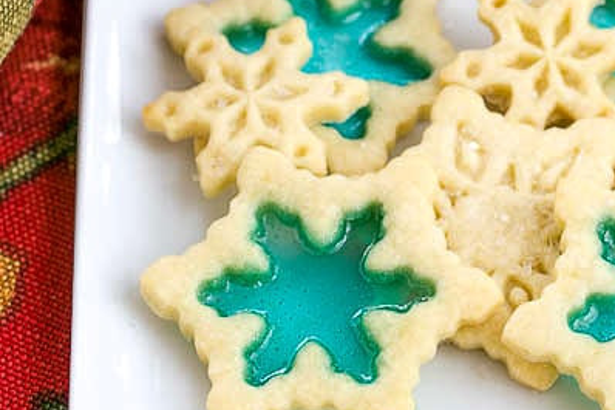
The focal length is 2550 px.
1. In this image, is the snowflake cookie at (320, 294) over 100 cm away from the camera?
nope
2. I need the actual distance from the snowflake cookie at (320, 294) to the white square plate at (458, 390), not the on-screen one.
3.8 cm
3. is the white square plate at (458, 390) closer than 110 cm to the camera
yep
4. In this picture, how far from the camera is the teal candy center at (312, 294)?
58.5 cm
